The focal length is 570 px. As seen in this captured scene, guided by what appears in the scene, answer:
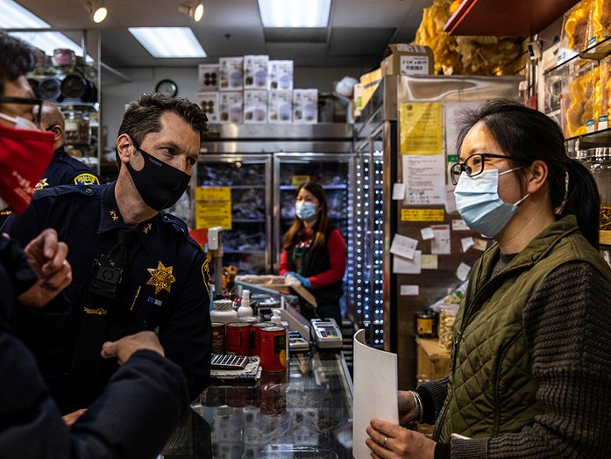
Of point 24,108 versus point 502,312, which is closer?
point 24,108

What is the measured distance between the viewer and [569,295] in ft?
4.46

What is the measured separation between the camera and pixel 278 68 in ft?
21.2

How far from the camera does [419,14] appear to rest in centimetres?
607

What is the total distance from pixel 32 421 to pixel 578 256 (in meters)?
1.21

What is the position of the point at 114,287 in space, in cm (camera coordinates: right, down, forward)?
(-58, 17, 169)

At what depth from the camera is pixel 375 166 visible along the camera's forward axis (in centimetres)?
482

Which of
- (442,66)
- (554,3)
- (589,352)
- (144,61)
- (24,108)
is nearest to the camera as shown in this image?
(24,108)

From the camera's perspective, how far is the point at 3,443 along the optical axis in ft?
2.40

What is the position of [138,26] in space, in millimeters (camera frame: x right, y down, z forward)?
(-1817, -2209, 6135)

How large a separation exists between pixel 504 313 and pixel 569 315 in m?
0.17

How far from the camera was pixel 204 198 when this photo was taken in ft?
21.7

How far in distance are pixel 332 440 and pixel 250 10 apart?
4970 mm

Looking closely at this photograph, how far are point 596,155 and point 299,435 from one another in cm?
158

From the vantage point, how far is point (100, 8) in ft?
14.5

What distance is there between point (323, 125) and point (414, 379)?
3.23 m

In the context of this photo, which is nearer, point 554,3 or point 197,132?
point 197,132

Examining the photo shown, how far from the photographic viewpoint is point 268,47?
745 cm

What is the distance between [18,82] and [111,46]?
22.7ft

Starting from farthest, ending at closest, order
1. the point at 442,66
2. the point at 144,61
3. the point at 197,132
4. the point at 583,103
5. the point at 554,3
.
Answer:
1. the point at 144,61
2. the point at 442,66
3. the point at 554,3
4. the point at 583,103
5. the point at 197,132

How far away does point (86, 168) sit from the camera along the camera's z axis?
10.4 ft

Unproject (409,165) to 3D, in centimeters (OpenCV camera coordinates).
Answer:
(75, -46, 420)

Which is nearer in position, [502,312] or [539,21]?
[502,312]
